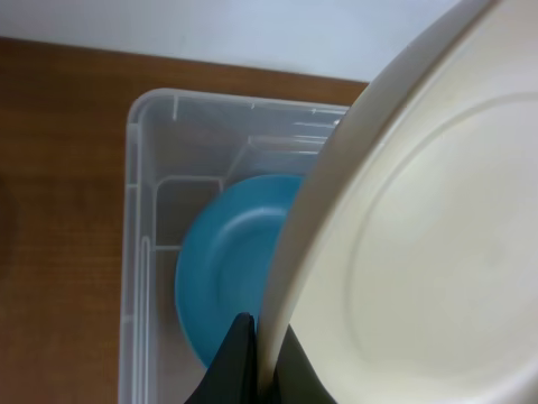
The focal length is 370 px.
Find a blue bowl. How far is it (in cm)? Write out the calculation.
Pixel: (232, 236)
Edge pixels: (196, 353), (253, 177)
Apparent size = √((253 − 196)² + (353 − 177)²) = 185 px
Real size ≈ 16.3 cm
Depth = focal length × real size ÷ apparent size = 370 × 16.3 ÷ 185 = 32.6 cm
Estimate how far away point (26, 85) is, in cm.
37.0
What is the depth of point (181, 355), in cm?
33.4
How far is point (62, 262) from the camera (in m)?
0.331
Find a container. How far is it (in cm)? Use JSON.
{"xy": [207, 139], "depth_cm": 30.9}
